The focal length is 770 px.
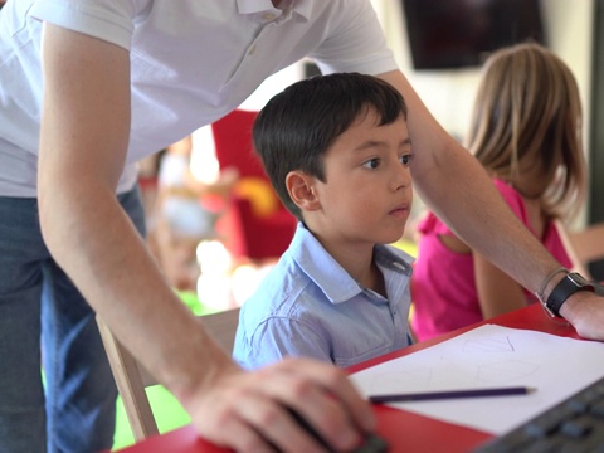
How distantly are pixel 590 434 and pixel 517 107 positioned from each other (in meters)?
1.14

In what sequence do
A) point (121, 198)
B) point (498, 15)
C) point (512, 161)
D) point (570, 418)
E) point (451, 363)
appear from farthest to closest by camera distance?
point (498, 15) → point (512, 161) → point (121, 198) → point (451, 363) → point (570, 418)

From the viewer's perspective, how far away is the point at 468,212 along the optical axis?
1097mm

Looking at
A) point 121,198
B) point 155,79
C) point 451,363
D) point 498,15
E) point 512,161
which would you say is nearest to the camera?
point 451,363

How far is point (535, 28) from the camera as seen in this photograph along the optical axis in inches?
168

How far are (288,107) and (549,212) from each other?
2.61 ft

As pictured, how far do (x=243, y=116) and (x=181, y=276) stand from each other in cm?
91

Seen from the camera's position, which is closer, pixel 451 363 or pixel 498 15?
pixel 451 363

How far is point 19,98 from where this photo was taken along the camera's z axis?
1.06 metres

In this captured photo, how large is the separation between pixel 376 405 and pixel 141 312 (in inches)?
8.3

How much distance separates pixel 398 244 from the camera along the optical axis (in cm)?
420

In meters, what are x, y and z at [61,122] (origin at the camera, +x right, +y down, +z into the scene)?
(-0.21, -0.09, 0.67)

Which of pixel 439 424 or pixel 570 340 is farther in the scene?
pixel 570 340

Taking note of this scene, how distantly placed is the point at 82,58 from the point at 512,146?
1.07 metres

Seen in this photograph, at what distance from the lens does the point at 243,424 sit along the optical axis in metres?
0.53

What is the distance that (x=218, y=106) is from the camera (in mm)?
1101

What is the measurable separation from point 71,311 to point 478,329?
669 mm

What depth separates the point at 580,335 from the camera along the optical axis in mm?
870

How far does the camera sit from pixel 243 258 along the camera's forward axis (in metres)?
4.12

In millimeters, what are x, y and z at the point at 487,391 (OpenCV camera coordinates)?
(157, 140, 652)

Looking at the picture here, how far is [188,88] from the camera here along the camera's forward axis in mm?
1046

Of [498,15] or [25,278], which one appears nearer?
[25,278]

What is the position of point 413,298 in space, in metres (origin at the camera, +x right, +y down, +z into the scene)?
(0.23, 0.15, 1.57)
